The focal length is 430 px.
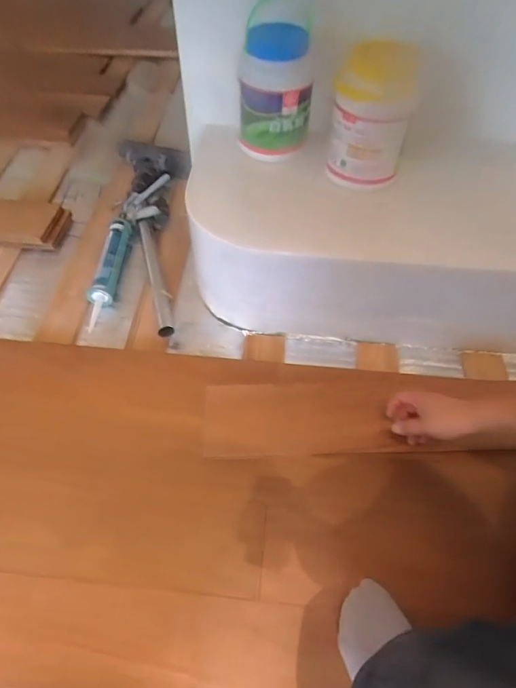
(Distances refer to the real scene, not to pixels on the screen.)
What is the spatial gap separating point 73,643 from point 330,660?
1.126ft

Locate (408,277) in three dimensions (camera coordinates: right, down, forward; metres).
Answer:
(0.267, -0.119, 0.763)

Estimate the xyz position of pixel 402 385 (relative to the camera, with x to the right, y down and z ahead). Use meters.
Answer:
(0.274, 0.078, 0.813)

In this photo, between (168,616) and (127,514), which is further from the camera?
(127,514)

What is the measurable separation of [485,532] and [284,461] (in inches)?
12.61

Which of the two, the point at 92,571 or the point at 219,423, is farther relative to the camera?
the point at 219,423

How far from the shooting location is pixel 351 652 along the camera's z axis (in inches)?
21.81

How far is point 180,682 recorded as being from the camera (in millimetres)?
555

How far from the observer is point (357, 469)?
2.348ft

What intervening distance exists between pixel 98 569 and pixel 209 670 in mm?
205

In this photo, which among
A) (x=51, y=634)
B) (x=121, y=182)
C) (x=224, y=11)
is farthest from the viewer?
(x=121, y=182)

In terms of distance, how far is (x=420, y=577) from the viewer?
24.59 inches

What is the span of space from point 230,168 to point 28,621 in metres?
0.84

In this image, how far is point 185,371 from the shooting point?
82.8 cm

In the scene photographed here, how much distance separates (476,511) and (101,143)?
4.520 ft

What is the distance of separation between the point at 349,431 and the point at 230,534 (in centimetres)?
26.4

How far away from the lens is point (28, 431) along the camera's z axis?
0.76 metres

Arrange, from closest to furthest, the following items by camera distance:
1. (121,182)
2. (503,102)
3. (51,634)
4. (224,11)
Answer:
(51,634), (224,11), (503,102), (121,182)

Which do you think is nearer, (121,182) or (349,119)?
(349,119)

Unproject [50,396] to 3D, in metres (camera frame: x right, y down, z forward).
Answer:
(-0.387, 0.098, 0.803)

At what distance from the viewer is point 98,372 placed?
836 mm

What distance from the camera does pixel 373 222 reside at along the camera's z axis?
1049 millimetres

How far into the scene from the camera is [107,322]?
951 mm
